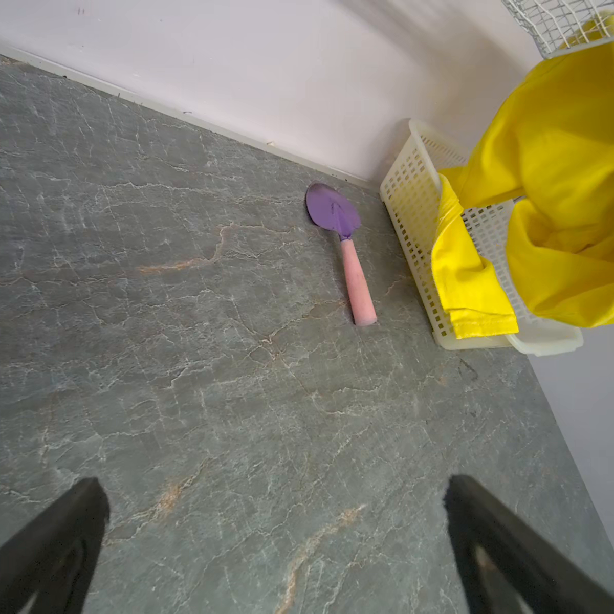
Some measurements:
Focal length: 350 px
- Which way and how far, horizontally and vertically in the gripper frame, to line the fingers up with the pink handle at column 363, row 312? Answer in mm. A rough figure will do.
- 113 mm to the right, 104 mm down
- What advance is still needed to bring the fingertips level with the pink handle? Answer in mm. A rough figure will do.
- 294 mm
